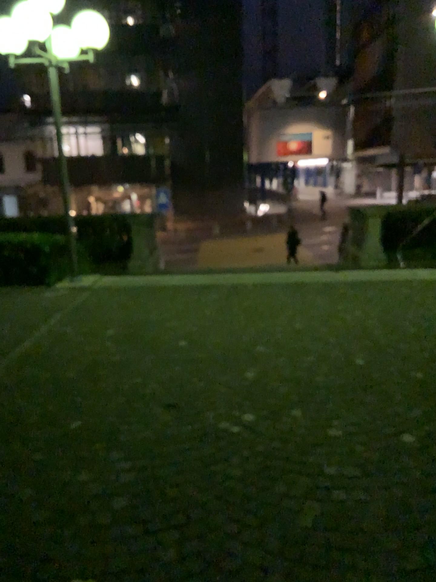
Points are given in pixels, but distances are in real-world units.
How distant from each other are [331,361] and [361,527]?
2.04 metres

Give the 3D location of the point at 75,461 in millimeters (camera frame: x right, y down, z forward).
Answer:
(-795, 989, 2758)

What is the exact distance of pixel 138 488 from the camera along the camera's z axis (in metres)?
2.50

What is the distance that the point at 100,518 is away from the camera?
229 centimetres

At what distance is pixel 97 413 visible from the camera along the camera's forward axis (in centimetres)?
331

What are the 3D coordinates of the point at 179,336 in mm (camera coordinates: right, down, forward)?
(-377, 519, 4941)

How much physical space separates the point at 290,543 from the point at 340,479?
0.55m

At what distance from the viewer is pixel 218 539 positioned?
2.12m

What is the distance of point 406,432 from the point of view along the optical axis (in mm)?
2963

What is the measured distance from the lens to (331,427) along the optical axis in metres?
3.04

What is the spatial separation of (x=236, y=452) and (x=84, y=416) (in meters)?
1.12

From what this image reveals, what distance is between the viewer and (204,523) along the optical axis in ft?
7.31

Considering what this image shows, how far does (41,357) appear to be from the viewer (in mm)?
4422

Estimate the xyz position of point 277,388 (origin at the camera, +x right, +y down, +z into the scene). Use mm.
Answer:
(444, 770, 3645)

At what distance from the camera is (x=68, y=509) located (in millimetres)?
2365

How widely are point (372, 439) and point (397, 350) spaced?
1.63 metres

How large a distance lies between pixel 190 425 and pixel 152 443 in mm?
305
